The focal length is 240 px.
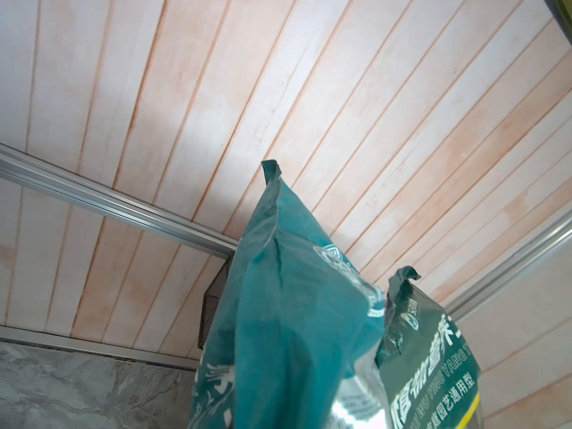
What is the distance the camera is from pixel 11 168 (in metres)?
0.312

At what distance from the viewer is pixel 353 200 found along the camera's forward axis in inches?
20.01

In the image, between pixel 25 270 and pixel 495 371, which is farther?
pixel 495 371

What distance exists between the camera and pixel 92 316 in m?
0.485

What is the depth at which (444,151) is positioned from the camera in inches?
19.51

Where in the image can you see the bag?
[288, 315]

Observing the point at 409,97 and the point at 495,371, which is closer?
the point at 409,97

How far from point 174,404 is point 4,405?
11.61 inches

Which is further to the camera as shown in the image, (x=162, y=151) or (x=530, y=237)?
(x=530, y=237)

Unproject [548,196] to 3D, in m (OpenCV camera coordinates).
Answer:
(0.618, -0.039, 0.614)

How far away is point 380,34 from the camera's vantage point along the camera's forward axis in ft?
1.219

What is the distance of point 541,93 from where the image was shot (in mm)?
473

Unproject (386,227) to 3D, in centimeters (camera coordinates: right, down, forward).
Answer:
(22.6, 2.9, 56.4)

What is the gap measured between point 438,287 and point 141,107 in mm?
820

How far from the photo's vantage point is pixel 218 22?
1.036ft

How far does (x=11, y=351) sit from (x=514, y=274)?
1.169m

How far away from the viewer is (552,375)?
1.886 feet

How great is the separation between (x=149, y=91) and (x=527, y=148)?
0.715 metres
